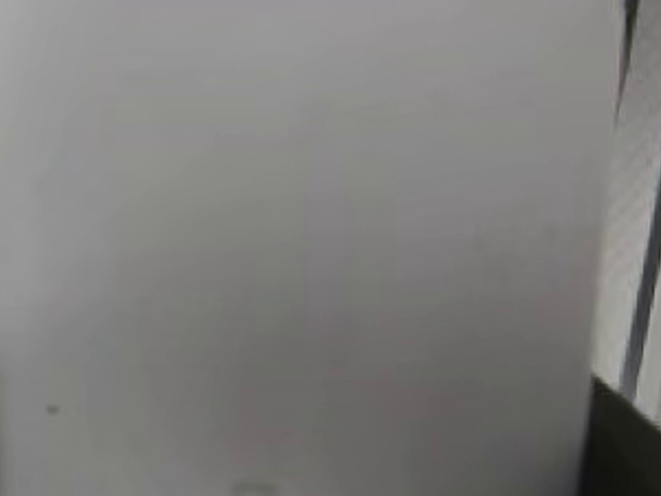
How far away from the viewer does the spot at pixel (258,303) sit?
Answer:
Close to 9.8cm.
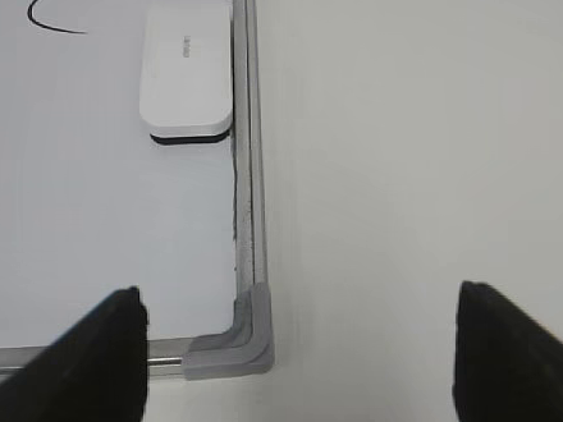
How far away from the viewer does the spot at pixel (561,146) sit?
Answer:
Close to 44.0cm.
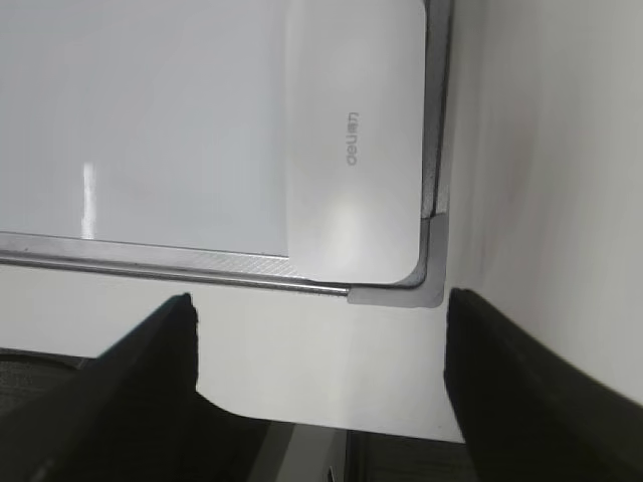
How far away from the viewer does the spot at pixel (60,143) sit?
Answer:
Close to 27.6cm.
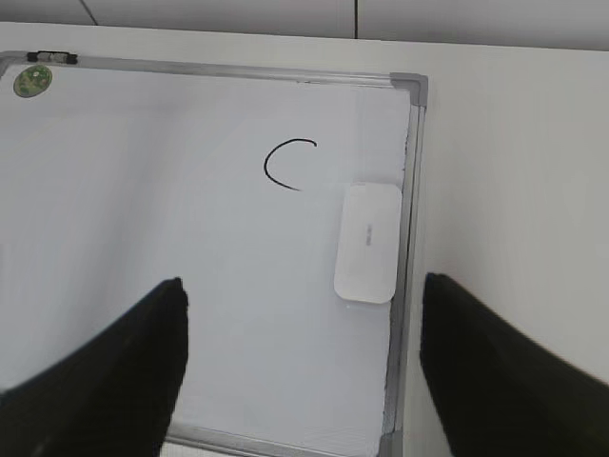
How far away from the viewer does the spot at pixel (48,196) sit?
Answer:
Close to 58.7cm.
